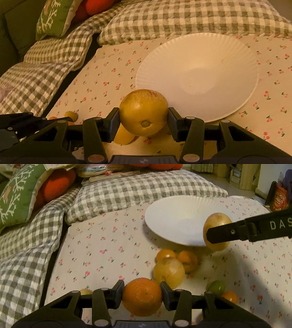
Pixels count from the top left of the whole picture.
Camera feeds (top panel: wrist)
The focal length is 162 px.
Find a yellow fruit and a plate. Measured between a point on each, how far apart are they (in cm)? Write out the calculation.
Yellow fruit: at (144, 115), depth ≈ 12.7 cm
Plate: at (197, 76), depth ≈ 28.8 cm
Difference across the image ≈ 10.3 cm
Depth difference = 28.8 - 12.7 = 16.1 cm
Straight-line distance = √(difference across the image² + depth difference²) = √(10.3² + 16.1²) = 19.1 cm
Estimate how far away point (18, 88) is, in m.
0.388
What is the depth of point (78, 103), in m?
0.355
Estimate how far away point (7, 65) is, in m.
0.618
